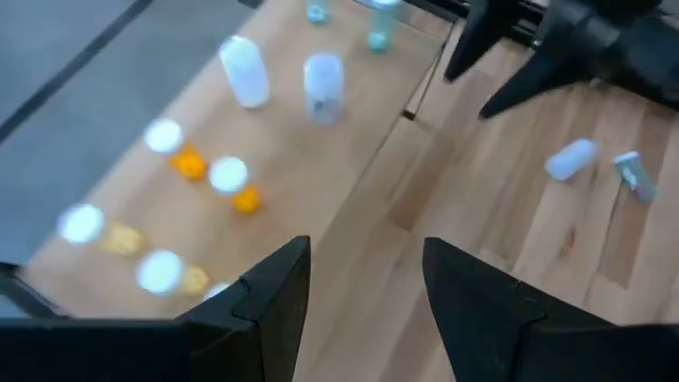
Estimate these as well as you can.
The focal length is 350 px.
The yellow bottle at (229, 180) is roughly 20 millimetres across.
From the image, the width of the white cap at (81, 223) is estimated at 30 millimetres.
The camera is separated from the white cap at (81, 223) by 223 millimetres.
